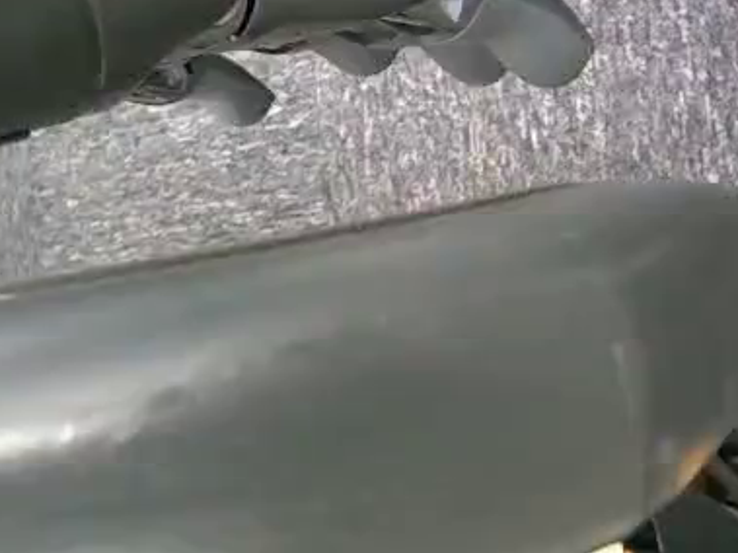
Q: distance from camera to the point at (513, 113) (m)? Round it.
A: 0.67 metres.
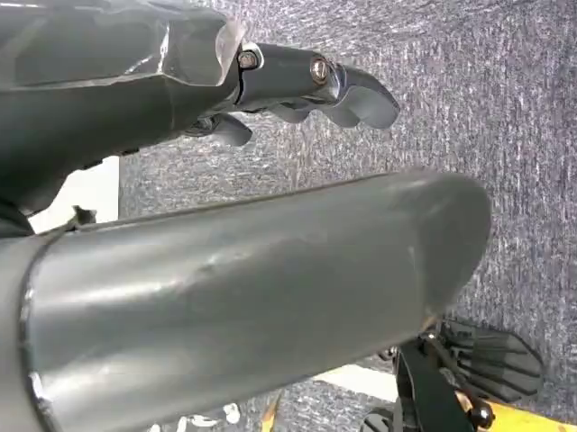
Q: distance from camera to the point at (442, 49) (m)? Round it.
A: 0.58 metres.
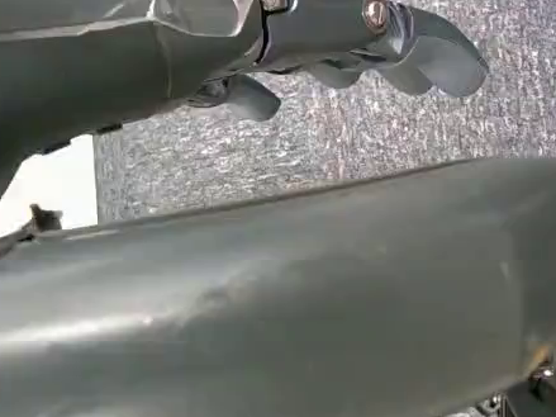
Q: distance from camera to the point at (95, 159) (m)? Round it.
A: 1.22 metres.
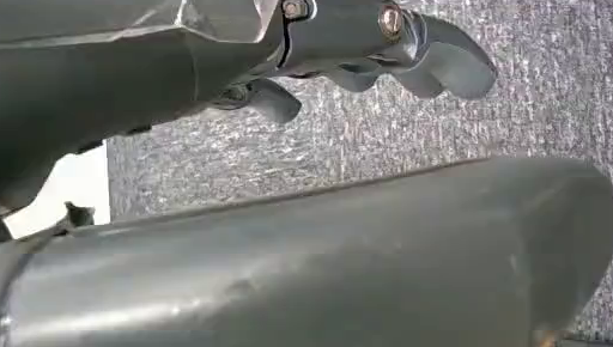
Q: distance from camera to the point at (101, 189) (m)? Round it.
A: 1.21 metres.
